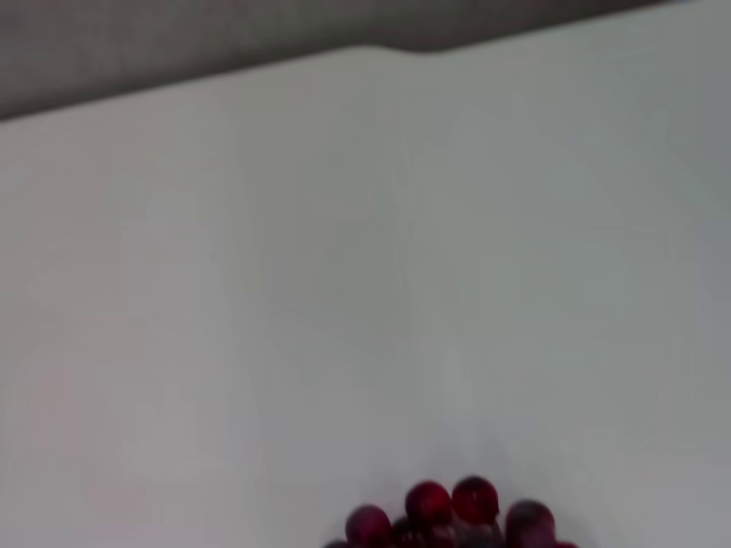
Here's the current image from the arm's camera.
Answer this for the image: the surface at (329, 331) closer to the camera than the surface at (43, 72)?
yes
Who's farther from the camera here, the surface at (152, 403) or the surface at (432, 125)?
surface at (432, 125)
Is the surface at (138, 98) or is the surface at (656, 287) the farther one from the camera?
surface at (138, 98)
Could you work out the distance between the surface at (43, 72) and the surface at (432, 125), in millimeters? Digits only.
241
I'd like to know the distance between the surface at (666, 260) and the surface at (656, 287). Measure in millimeters. Digits only.
19
Q: distance between the surface at (329, 331) and the surface at (152, 403), in millimeters? Digits only.
95
Give me the depth of the surface at (666, 260). Measure in millimeters. Digits only.
379
